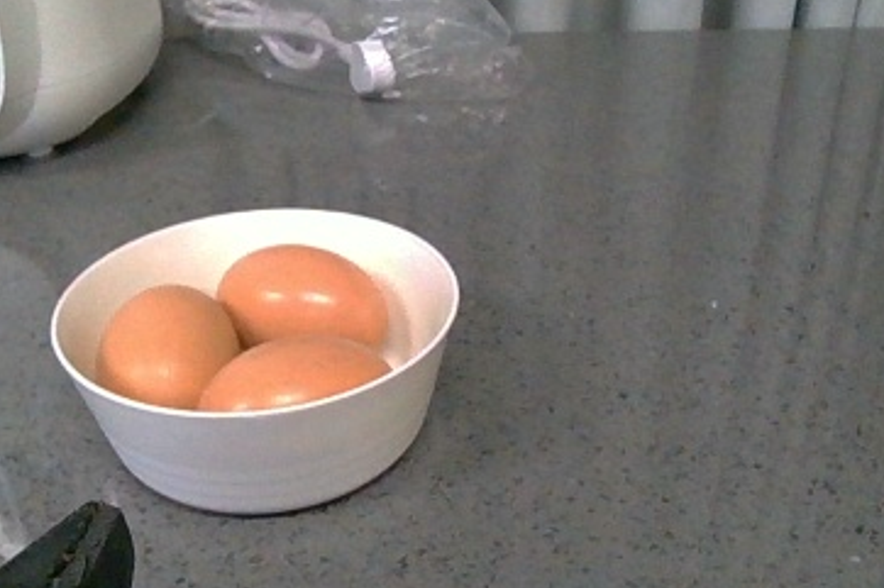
Measured along its longest side, the egg seen at <289, 372> is about 0.048 m.
Relative to the camera, the white bowl sits at a depth of 0.253 m.
The real-world width of the white bowl is close to 0.105 m.
The direct distance between the white bowl seen at <262, 459> and the egg seen at <289, 372> works out to 0.024 m.
In camera coordinates, the egg seen at <289, 372> has a depth of 0.260 m.
